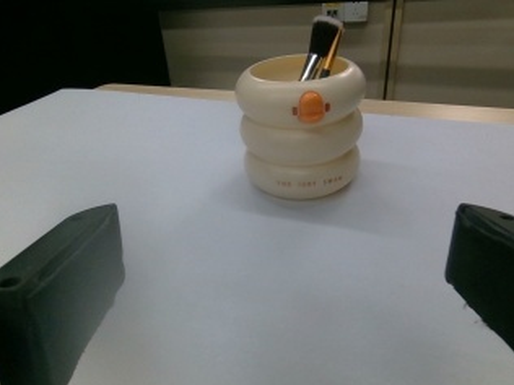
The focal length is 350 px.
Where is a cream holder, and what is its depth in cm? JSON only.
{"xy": [300, 125], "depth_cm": 25.4}
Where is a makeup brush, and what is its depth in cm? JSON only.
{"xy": [326, 26], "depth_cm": 28.5}
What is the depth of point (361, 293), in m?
0.21
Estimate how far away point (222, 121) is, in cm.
46.1
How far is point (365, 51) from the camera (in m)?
1.42
